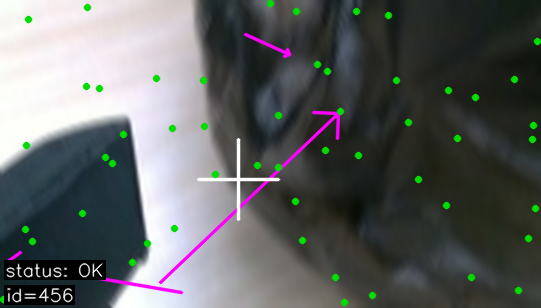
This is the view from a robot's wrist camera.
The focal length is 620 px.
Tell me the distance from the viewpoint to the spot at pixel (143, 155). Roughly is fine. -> roughly 259 millimeters
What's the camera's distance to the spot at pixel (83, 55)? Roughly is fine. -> roughly 283 millimeters
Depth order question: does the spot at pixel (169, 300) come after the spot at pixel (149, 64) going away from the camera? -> no
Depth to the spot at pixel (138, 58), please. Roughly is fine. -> roughly 285 millimeters
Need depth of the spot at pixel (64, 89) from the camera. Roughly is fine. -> roughly 273 millimeters
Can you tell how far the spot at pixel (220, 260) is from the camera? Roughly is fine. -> roughly 238 millimeters
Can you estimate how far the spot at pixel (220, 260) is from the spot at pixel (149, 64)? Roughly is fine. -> roughly 97 millimeters
